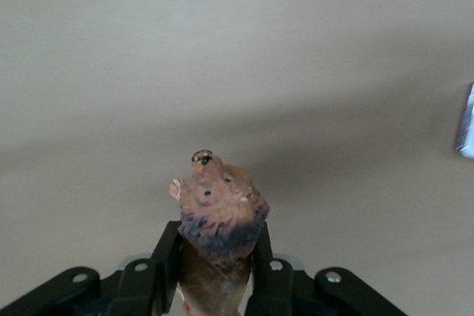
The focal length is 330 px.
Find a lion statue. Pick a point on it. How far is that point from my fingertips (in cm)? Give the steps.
Where the fingertips would meet: pixel (215, 240), depth ≈ 16.4 cm
Lion statue: pixel (215, 224), depth ≈ 12.3 cm
Ahead = object depth - fingertip depth = 12.3 - 16.4 = -4.1 cm
Right of the fingertips ≈ 0.3 cm
Down from the fingertips ≈ -2.2 cm
Total distance = √(ahead² + right² + down²) = √((-4.1)² + 0.3² + (-2.2)²) = 4.7 cm
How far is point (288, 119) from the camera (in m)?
0.38
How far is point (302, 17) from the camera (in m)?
0.36
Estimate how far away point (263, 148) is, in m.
0.38
